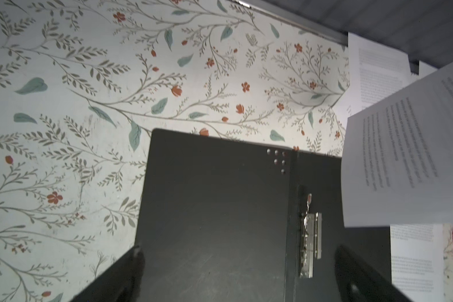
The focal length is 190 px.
Forward gap along the gripper's axis between gripper tips and the metal clip? Answer in a sentence. The metal clip is 6.7 inches ahead.
Gripper needs to go left or right to reach the metal clip? Answer in a sentence. Pretty sure it's right.
